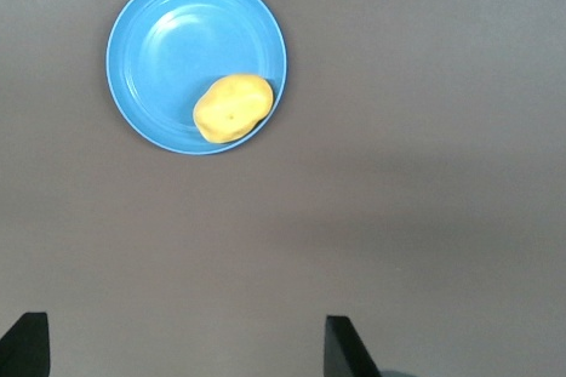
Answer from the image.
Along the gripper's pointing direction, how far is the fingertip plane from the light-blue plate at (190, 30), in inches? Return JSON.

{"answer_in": 15.2}

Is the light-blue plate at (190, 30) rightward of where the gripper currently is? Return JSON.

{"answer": false}

